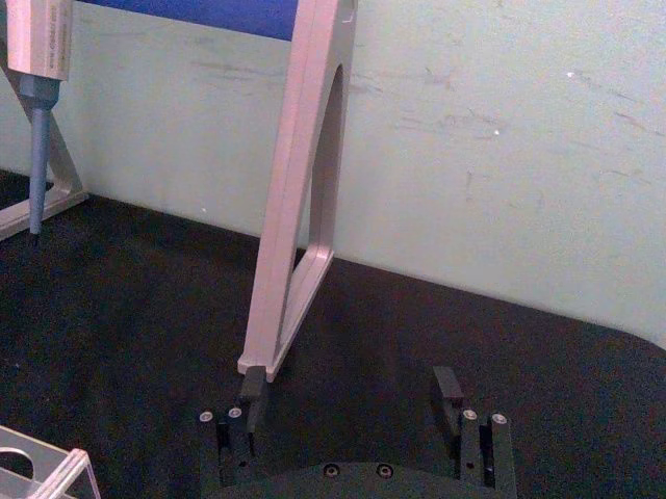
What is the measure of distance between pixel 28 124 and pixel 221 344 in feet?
1.176

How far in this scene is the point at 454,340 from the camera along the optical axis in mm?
340

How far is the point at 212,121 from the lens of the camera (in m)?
0.392

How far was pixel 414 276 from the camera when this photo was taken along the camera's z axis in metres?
0.419

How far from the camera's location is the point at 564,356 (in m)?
0.344

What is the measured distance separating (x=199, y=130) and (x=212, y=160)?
31 millimetres

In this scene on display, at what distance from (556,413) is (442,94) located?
10.16 inches

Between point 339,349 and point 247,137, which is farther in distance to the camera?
point 247,137

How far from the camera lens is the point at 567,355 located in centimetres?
34.5

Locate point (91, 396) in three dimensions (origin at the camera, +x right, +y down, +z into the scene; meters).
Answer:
(-0.148, 0.091, 0.250)

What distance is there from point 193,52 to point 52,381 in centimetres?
28.7

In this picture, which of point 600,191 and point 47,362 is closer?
point 47,362

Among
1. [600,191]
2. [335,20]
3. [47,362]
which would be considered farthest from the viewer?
[600,191]

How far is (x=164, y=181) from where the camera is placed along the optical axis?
1.435 feet

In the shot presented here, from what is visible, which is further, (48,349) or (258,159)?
(258,159)

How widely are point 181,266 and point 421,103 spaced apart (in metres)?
0.254

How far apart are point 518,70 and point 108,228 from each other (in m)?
0.397

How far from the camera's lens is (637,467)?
0.264m

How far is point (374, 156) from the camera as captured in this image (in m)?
0.371

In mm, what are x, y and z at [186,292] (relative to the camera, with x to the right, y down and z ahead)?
(-120, 36, 343)

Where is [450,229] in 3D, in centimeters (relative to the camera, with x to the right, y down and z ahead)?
(11.3, -1.9, 38.7)

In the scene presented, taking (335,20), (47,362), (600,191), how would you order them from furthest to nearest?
(600,191) > (47,362) > (335,20)

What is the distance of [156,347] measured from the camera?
0.290 metres
